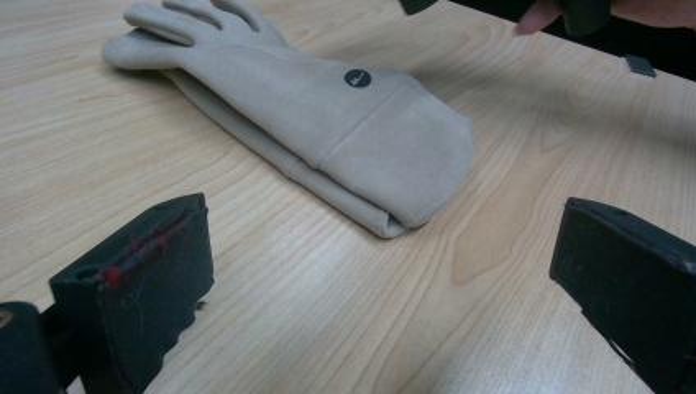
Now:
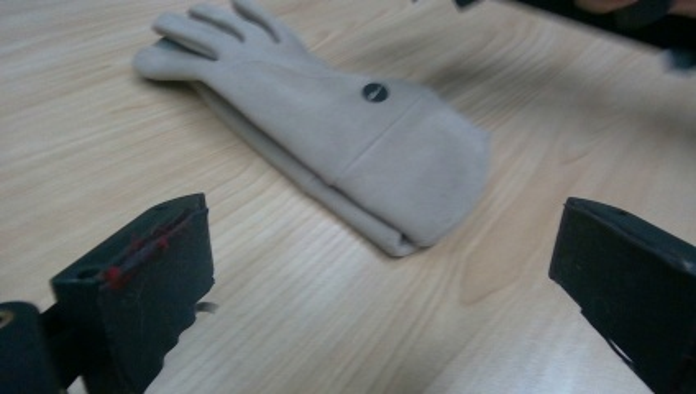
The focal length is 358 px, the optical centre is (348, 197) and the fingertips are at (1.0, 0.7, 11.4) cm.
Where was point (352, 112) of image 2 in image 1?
[335, 96]
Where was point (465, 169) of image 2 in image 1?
[451, 151]
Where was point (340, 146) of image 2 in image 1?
[324, 129]
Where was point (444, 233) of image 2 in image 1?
[433, 212]
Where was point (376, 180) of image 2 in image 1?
[362, 162]
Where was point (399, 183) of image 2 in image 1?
[385, 164]
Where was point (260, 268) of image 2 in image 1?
[241, 252]
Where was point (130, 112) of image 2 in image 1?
[99, 101]
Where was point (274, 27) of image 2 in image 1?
[253, 16]
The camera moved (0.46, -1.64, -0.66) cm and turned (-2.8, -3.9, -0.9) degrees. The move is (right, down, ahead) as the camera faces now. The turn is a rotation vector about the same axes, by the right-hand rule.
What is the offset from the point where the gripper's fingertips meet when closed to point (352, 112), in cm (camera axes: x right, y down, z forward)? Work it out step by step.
Same point in image 1: (335, 96)
Lens distortion: small
With the camera's turn undone = (335, 96) rotated by (2.8, 3.9, 0.9) degrees = (361, 77)
Disparity in y = 77 − 112 = -35 px
Pixels from centre = 77 − 197 = -120 px
Depth = (focal length × move down − pixels from centre × move ahead) / disparity = (358 × (-1.64) − (-120) × (-0.66)) / (-35) = (-587.12 − 79.2) / (-35) = -666.32 / (-35) = 19.0 cm
Right of the camera = (x − centre x) × depth / focal length = (352 − 348) × 19.0 / 358 = 0.2 cm
Down from the camera = (y − centre y) × depth / focal length = (112 − 197) × 19.0 / 358 = -4.5 cm
Offset = (right, down, depth) − fingertips = (0.2, -4.5, 19.0) − (1.0, 0.7, 11.4) = (-0.8, -5.2, 7.6) cm
Would the fingertips close on that exact spot? no
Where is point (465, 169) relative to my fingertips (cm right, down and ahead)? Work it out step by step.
Same point in image 1: (451, 151)
Lens distortion: small
With the camera's turn undone = (451, 151) rotated by (2.8, 3.9, 0.9) degrees = (480, 134)
Disparity in y = 134 − 169 = -35 px
Pixels from centre = 134 − 197 = -63 px
Depth = (focal length × move down − pixels from centre × move ahead) / disparity = (358 × (-1.64) − (-63) × (-0.66)) / (-35) = (-587.12 − 41.58) / (-35) = -628.7 / (-35) = 18.0 cm
Right of the camera = (x − centre x) × depth / focal length = (465 − 348) × 18.0 / 358 = 5.9 cm
Down from the camera = (y − centre y) × depth / focal length = (169 − 197) × 18.0 / 358 = -1.4 cm
Offset = (right, down, depth) − fingertips = (5.9, -1.4, 18.0) − (1.0, 0.7, 11.4) = (4.9, -2.1, 6.6) cm
Would the fingertips close on that exact spot? no
